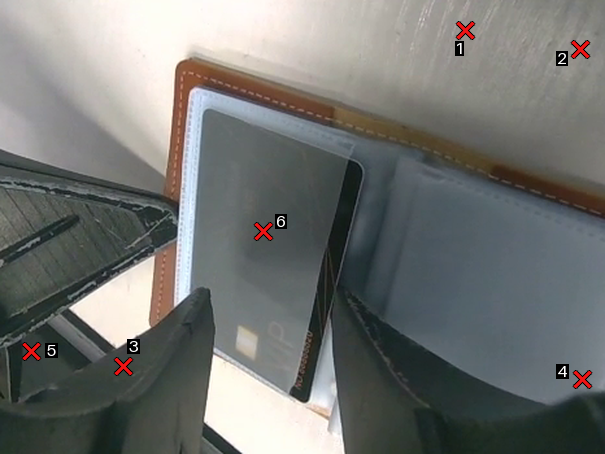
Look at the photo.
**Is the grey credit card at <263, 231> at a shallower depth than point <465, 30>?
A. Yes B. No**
B. No

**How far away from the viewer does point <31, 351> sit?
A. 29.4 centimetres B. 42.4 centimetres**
A. 29.4 centimetres

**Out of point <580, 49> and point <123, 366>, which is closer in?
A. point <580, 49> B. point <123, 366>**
B. point <123, 366>

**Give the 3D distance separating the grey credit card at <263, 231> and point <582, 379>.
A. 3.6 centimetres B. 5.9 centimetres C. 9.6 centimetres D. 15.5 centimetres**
C. 9.6 centimetres

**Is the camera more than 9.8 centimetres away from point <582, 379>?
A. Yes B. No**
A. Yes

